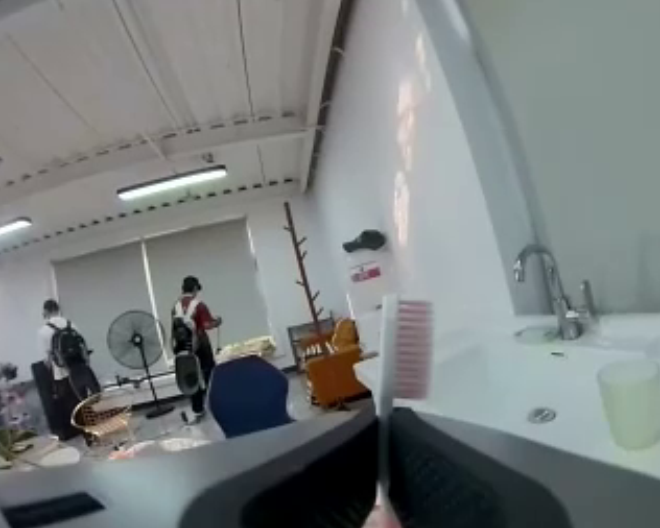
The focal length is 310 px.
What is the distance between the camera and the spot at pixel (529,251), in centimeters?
The camera is 64.0 centimeters from the spot at pixel (529,251).
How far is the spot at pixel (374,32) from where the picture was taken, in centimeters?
149.9 centimeters, roughly.
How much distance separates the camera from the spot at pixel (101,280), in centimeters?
Estimated at 449.3 centimeters.
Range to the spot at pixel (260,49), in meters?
Its depth is about 2.174 meters.
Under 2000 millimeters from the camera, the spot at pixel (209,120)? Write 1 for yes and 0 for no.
0
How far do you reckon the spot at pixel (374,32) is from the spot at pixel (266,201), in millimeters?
3421 millimeters
